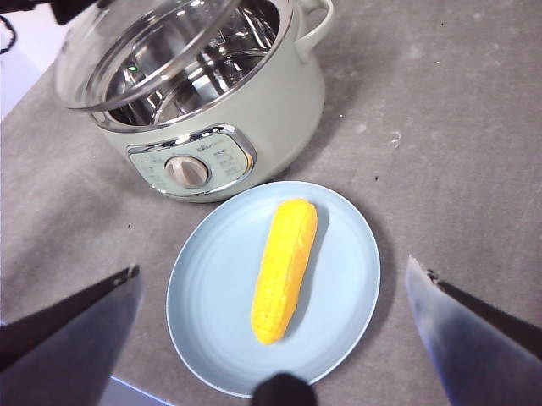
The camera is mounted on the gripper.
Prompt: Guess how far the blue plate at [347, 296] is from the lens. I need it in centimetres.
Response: 32 cm

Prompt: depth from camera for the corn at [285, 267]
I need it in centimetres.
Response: 32 cm

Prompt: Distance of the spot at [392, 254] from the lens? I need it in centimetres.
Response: 33 cm

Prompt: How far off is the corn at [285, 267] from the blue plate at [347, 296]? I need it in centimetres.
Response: 6 cm

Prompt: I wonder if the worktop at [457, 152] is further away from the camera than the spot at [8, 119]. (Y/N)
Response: N

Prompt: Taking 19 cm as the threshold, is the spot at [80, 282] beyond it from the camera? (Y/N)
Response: Y

